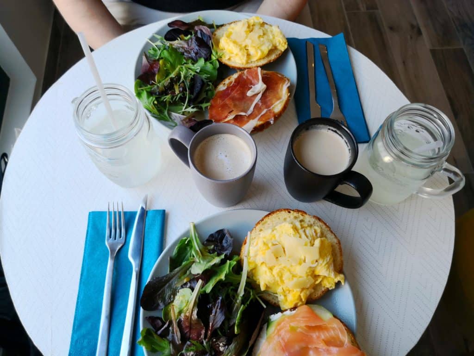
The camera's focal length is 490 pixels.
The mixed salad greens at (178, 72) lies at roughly 71 cm from the camera.
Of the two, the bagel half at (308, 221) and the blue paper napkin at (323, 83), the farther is the blue paper napkin.
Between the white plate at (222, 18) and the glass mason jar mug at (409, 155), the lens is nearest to the glass mason jar mug.
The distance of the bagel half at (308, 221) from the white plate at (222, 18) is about 36 cm.
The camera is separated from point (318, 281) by 55 cm.
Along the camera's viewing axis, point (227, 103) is 68 cm out.
